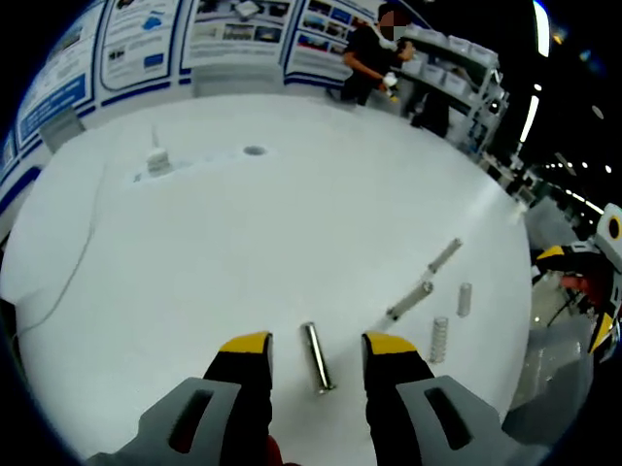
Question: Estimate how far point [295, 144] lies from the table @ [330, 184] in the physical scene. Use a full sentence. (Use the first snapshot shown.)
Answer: In the real scene, the table @ [330, 184] and point [295, 144] are separated by 148 millimetres, point to point.

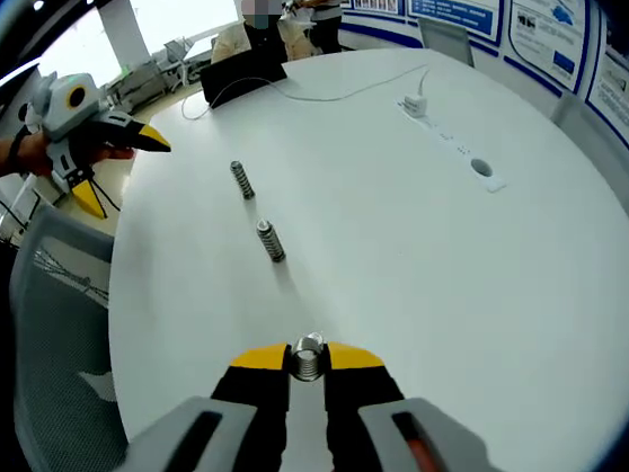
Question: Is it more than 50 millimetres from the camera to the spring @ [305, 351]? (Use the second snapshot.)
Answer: yes

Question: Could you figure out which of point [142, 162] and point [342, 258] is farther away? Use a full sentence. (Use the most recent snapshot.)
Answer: In terms of distance to the camera, between point [142, 162] and point [342, 258] the larger belongs to point [142, 162].

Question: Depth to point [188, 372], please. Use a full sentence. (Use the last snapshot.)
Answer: Measured from the camera, point [188, 372] is 185 millimetres away.

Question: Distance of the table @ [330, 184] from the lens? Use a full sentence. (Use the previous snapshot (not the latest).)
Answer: Along the camera's viewing axis, the table @ [330, 184] is 313 millimetres out.

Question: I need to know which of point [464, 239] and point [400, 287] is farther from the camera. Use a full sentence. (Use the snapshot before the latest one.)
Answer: Measured from the camera, the farther of point [464, 239] and point [400, 287] is point [464, 239].

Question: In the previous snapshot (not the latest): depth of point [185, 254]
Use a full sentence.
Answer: The estimated depth of point [185, 254] from the camera is 173 millimetres.

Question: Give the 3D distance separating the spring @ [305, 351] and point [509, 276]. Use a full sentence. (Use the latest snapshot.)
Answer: As the crow flies, the spring @ [305, 351] to point [509, 276] is 248 millimetres.

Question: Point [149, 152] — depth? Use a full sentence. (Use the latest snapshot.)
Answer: The estimated depth of point [149, 152] from the camera is 429 millimetres.

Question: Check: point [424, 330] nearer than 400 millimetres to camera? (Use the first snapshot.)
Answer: yes

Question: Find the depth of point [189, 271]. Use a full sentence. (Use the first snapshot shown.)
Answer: Point [189, 271] is at a depth of 164 millimetres.

